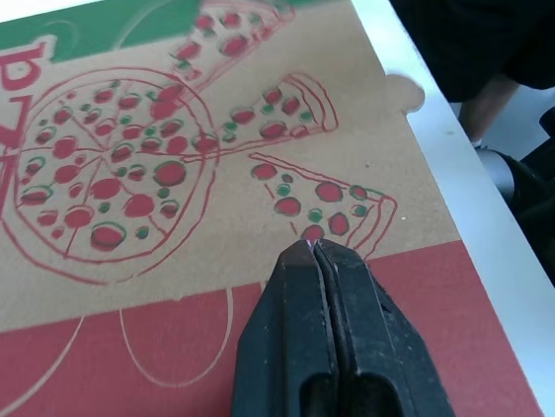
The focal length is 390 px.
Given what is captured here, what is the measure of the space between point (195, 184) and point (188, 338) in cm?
4.9

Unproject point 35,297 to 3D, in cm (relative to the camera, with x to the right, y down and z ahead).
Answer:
(-6.8, 2.5, 10.8)

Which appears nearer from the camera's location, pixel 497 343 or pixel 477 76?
pixel 497 343

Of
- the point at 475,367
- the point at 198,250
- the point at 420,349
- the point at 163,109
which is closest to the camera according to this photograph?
the point at 420,349

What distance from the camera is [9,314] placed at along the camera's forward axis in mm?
105

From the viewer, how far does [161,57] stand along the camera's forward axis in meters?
0.16

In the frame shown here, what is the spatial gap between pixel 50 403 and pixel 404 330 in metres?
0.09

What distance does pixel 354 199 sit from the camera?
4.58 inches

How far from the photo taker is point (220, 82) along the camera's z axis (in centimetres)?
15.2

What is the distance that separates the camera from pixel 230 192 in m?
0.12

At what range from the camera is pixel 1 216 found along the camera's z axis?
4.92 inches

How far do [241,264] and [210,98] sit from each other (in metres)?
0.07

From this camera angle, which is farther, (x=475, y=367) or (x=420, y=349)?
(x=475, y=367)

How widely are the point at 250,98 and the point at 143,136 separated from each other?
0.136 feet

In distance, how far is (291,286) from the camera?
7.0 cm

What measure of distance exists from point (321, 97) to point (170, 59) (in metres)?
0.07

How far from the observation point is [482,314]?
9.4cm

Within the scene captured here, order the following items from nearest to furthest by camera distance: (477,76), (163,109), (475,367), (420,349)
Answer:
(420,349) → (475,367) → (163,109) → (477,76)

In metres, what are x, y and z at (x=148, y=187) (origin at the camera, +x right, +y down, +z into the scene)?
(-0.042, -0.007, 0.128)

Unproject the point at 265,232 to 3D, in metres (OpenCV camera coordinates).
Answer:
(-0.004, 0.007, 0.113)

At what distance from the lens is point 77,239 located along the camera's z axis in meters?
0.12

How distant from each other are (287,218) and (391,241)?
30 mm

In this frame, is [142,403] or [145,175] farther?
[145,175]
